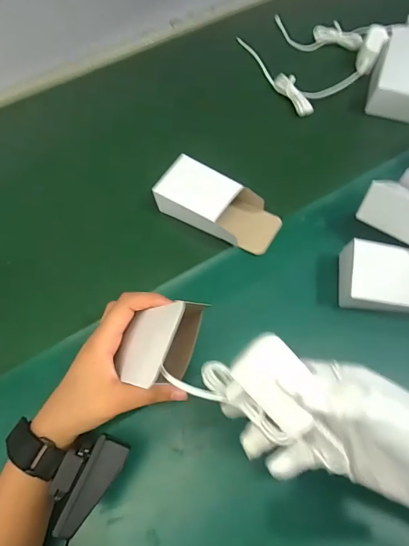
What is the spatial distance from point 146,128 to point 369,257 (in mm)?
405

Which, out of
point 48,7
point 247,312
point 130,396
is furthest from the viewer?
point 48,7

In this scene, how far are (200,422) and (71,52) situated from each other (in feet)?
1.837

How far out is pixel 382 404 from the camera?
213mm

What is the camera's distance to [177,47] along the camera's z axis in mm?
574

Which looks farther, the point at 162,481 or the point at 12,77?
the point at 12,77

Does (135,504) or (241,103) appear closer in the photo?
(135,504)

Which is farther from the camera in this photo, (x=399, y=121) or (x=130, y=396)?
(x=399, y=121)

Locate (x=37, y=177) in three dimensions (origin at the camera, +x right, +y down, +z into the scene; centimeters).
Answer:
(-25.4, -14.5, 54.7)

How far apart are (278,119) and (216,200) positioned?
0.734ft

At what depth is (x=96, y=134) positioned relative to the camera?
579 mm

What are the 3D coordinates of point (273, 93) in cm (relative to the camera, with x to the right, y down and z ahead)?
(10.5, -27.3, 54.9)

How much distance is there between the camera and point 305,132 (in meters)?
0.524

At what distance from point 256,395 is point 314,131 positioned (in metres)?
0.420

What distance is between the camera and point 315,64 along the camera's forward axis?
646mm

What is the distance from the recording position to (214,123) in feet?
1.918

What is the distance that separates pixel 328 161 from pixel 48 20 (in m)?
0.450

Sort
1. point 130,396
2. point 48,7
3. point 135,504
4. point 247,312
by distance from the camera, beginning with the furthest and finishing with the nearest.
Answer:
point 48,7 → point 247,312 → point 135,504 → point 130,396

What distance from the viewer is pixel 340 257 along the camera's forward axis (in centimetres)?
41.3

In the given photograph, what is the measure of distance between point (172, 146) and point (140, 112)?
7.4 centimetres

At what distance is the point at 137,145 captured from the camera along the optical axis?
1.955 ft

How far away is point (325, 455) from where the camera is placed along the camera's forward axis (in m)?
0.241

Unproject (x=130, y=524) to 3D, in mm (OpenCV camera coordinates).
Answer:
(-67, 226, 325)
